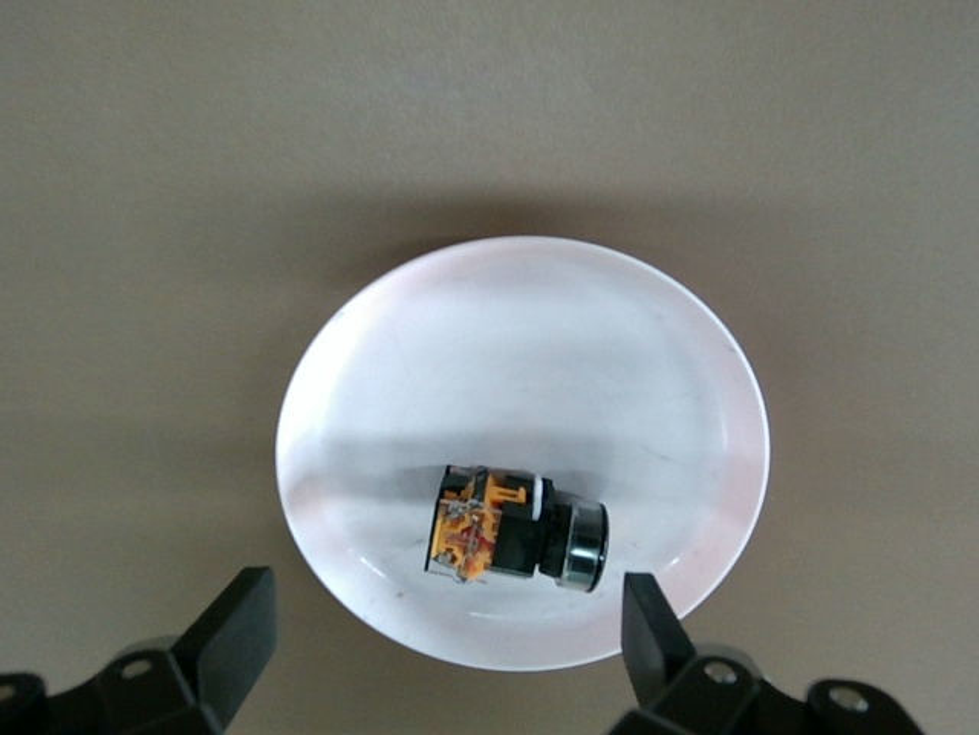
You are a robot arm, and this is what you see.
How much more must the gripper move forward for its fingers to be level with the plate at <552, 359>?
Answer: Around 7.1 cm to go.
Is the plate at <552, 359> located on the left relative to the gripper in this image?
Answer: no
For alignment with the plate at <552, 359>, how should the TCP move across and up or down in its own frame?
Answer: Go 3.4 cm to the right and 5.6 cm up.
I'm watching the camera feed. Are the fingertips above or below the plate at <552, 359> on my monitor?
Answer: The fingertips appear below the plate at <552, 359> in the picture.
